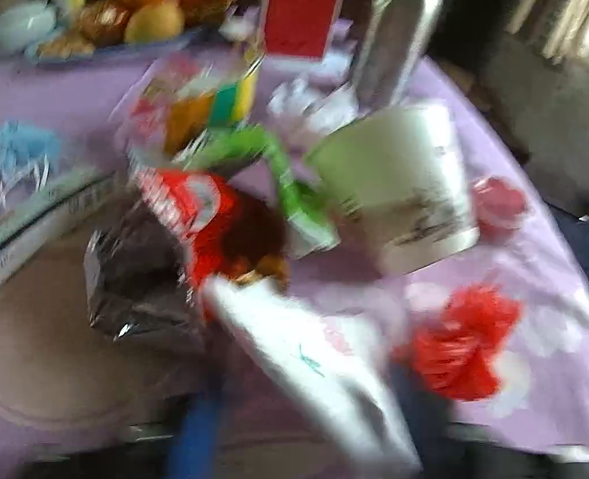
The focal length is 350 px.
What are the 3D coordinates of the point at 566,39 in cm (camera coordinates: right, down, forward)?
(90.6, -72.3, 78.9)

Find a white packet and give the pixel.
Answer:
(320, 374)

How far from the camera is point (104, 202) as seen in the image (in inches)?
7.68

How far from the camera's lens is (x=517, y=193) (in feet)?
0.77

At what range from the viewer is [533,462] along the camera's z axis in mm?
57

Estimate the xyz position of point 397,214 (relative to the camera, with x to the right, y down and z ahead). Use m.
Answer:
(0.052, -0.013, 0.174)

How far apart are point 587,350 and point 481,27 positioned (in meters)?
1.66

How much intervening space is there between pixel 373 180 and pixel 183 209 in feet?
0.35

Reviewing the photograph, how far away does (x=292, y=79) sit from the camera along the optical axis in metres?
0.39

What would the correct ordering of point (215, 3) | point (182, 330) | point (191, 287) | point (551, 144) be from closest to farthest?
point (191, 287)
point (182, 330)
point (215, 3)
point (551, 144)

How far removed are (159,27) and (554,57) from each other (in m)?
1.21

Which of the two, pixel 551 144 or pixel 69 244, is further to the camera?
pixel 551 144

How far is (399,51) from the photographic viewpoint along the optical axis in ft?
1.03

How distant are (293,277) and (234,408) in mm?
78

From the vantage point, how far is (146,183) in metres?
0.09

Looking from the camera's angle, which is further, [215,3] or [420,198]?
[215,3]

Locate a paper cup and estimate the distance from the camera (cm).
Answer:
[401, 190], 17.3 cm

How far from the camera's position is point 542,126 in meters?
1.03

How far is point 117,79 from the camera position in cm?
33.9
